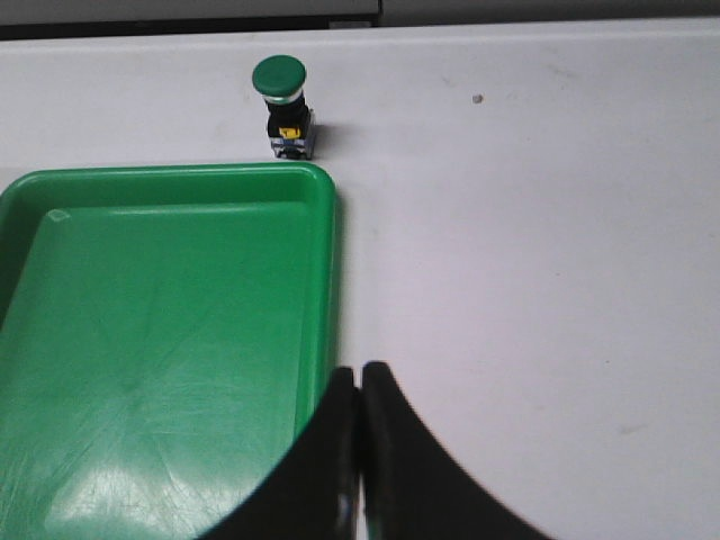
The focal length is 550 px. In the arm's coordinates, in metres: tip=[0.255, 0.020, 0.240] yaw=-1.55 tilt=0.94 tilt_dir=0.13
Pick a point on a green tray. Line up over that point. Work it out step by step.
Green tray: at (165, 289)
Going straight down, the gripper lands at: (431, 538)
Error right in the picture ≈ -0.176 m
Error up in the picture ≈ 0.167 m
Picture right, in the arm's axes = (cos(yaw), sin(yaw)) = (cos(-1.55), sin(-1.55)) = (0.021, -1.000)
Picture up, in the arm's axes = (-sin(yaw), cos(yaw)) = (1.000, 0.021)
Move = error right × picture right + error up × picture up = -0.176 × (0.021, -1.000) + 0.167 × (1.000, 0.021) = (0.163, 0.180) m
Target = tip + move = (0.255, 0.020) + (0.163, 0.180) = (0.418, 0.200) m
Length of the move = √(0.163² + 0.180²) = 0.243 m
Lined up already (within 0.02 m)? 0.243 ≥ 0.02, so no
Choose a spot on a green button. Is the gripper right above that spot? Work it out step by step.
Green button: at (278, 75)
Going straight down, the gripper lands at: (431, 538)
Error right in the picture ≈ -0.075 m
Error up in the picture ≈ 0.287 m
Picture right, in the arm's axes = (cos(yaw), sin(yaw)) = (cos(-1.55), sin(-1.55)) = (0.021, -1.000)
Picture up, in the arm's axes = (-sin(yaw), cos(yaw)) = (1.000, 0.021)
Move = error right × picture right + error up × picture up = -0.075 × (0.021, -1.000) + 0.287 × (1.000, 0.021) = (0.285, 0.081) m
Target = tip + move = (0.255, 0.020) + (0.285, 0.081) = (0.540, 0.101) m
Length of the move = √(0.285² + 0.081²) = 0.296 m
Lined up (within 0.02 m)? 0.296 ≥ 0.02, so no
